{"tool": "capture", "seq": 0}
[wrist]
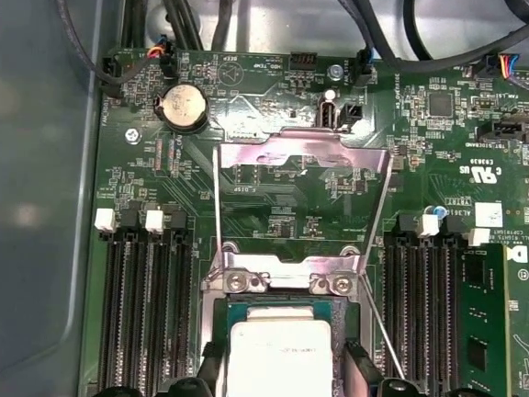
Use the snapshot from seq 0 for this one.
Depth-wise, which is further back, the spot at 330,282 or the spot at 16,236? the spot at 330,282
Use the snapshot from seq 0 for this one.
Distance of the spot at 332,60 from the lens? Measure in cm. 17.8 centimetres
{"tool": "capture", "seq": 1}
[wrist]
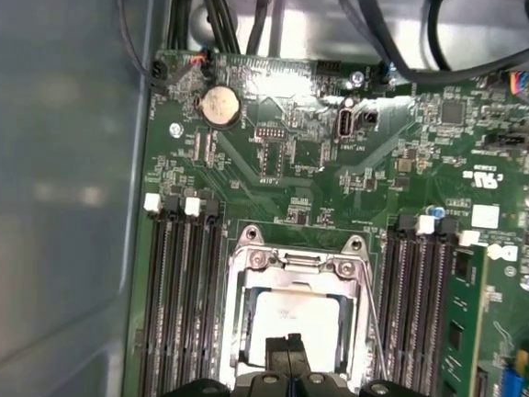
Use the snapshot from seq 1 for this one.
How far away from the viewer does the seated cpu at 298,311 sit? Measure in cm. 18.6 centimetres
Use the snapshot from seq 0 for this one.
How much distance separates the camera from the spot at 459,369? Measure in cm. 15.6 centimetres
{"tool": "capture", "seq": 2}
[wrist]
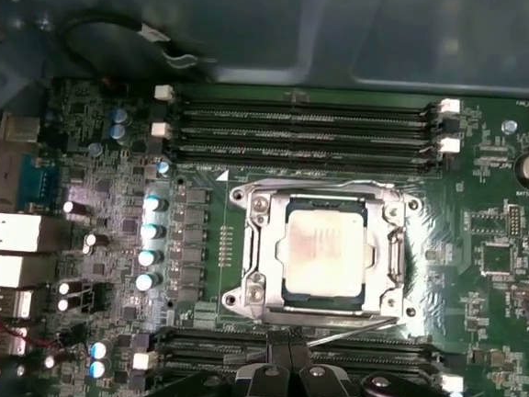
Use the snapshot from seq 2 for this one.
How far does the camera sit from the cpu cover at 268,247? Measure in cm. 18.8 centimetres
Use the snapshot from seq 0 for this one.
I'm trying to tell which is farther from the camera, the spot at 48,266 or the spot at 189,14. the spot at 189,14
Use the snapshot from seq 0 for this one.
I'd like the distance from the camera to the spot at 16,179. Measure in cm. 11.7 centimetres
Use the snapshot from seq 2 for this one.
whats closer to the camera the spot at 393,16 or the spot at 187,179 the spot at 393,16
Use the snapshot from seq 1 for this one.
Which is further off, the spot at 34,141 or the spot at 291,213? the spot at 291,213
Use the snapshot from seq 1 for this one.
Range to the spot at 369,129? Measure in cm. 19.4 centimetres
